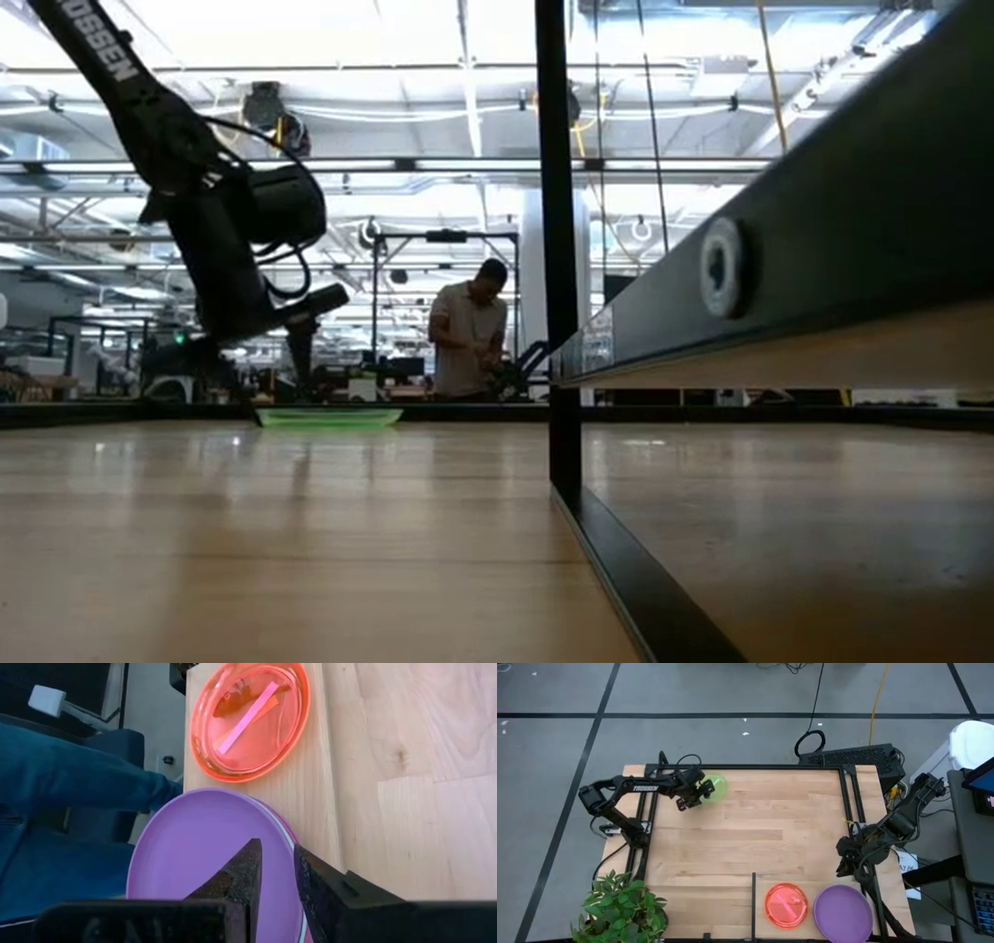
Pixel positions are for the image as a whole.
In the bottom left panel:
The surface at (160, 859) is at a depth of 278 mm.
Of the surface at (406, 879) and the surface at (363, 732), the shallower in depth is the surface at (406, 879).
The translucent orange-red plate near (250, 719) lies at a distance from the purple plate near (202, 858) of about 167 mm.
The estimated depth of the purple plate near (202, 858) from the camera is 271 mm.
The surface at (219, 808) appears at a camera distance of 257 mm.
